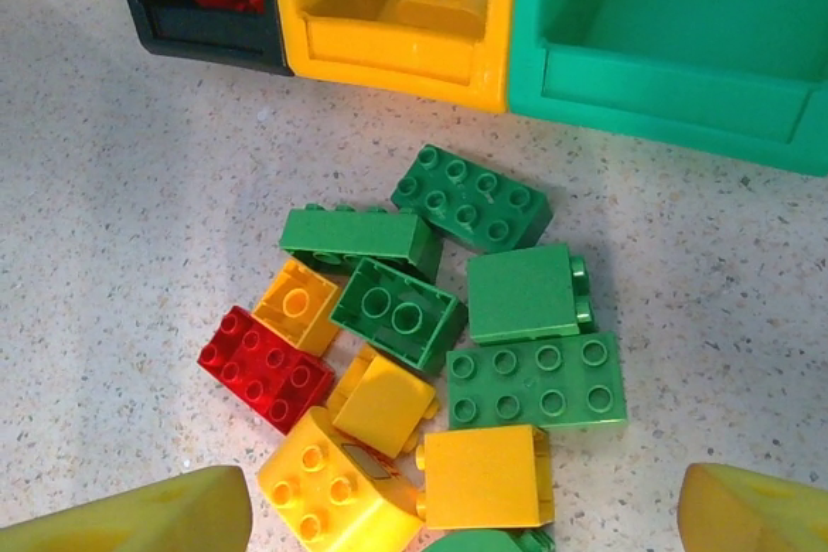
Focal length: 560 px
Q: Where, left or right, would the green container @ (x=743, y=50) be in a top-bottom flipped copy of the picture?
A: right
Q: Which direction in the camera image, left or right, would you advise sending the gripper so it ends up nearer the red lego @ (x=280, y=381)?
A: left
